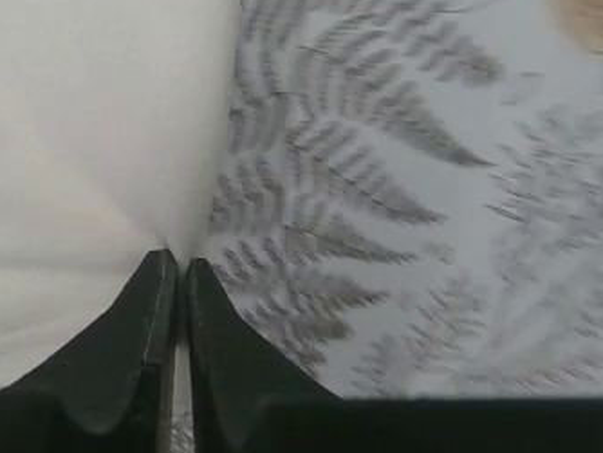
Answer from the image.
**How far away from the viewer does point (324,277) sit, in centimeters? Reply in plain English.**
Depth: 20 centimetres.

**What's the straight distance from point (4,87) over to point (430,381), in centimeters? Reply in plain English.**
Roughly 14 centimetres.

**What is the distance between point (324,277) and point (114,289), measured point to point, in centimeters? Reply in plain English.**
They're about 6 centimetres apart.

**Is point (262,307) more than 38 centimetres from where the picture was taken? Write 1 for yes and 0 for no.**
0

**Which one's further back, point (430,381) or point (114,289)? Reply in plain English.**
Point (430,381) is farther.

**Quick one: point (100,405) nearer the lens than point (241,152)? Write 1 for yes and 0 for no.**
1

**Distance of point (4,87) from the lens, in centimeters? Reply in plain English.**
17 centimetres or so.

